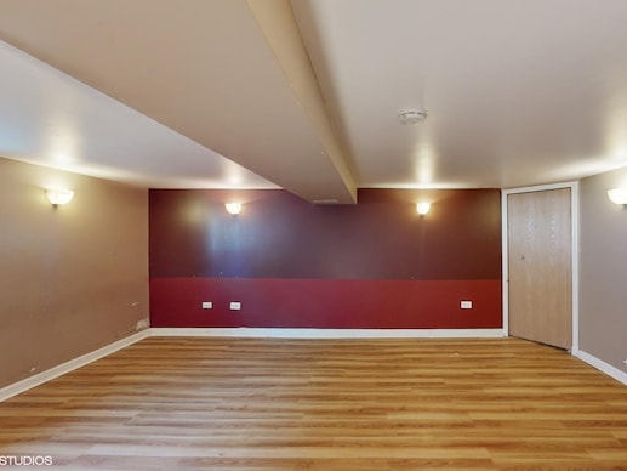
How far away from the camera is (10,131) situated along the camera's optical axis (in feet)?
8.59

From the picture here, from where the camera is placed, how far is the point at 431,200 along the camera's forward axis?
17.0 ft

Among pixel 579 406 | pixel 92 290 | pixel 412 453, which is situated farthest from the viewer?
pixel 92 290

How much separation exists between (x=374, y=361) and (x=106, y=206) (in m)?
3.95

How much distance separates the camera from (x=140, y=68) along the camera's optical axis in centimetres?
122

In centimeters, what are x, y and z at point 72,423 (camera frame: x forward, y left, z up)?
(303, 195, -153)

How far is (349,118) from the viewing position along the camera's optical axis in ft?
7.10

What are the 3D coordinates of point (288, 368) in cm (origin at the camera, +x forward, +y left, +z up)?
(408, 28, -153)

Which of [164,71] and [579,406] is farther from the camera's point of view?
[579,406]

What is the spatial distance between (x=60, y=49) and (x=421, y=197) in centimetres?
474

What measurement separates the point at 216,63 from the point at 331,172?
177 cm

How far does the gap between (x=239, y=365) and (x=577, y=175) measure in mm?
4541

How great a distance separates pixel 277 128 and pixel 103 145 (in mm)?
1898

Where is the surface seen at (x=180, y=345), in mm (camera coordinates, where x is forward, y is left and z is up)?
(5072, 1837, -1533)

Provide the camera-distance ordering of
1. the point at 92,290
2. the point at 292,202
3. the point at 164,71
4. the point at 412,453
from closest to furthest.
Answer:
the point at 164,71, the point at 412,453, the point at 92,290, the point at 292,202

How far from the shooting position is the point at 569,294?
424 centimetres

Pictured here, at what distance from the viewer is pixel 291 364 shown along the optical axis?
4.20 meters

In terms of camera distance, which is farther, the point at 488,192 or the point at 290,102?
the point at 488,192

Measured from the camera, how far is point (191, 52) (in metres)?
1.10

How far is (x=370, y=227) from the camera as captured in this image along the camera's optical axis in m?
5.28

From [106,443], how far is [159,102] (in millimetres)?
2560

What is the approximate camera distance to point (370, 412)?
299cm

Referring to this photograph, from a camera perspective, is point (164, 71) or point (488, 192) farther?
point (488, 192)
